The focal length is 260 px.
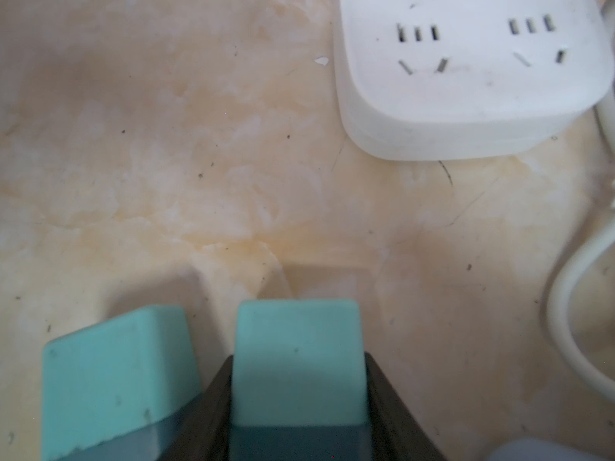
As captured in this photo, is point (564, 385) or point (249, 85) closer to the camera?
point (564, 385)

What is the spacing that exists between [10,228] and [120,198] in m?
0.05

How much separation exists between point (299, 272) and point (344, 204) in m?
0.04

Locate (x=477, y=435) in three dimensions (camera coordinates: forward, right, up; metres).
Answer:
(0.097, 0.060, -0.069)

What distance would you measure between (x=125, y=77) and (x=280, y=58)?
0.278 ft

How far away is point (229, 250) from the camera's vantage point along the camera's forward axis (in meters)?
0.11

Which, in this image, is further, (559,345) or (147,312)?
(559,345)

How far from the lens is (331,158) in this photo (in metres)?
0.12

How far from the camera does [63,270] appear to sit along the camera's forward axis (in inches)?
4.36

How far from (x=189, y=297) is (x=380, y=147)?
101 millimetres

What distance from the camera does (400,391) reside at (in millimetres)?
100

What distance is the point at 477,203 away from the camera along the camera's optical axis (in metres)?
0.12

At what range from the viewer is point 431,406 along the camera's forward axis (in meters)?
0.10

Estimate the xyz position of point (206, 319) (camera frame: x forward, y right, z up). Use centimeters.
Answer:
(10.6, -4.2, -3.4)

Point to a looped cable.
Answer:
(559,311)

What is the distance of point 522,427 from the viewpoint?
0.10 m

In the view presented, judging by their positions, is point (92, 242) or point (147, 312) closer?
point (147, 312)

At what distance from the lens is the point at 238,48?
0.14 metres
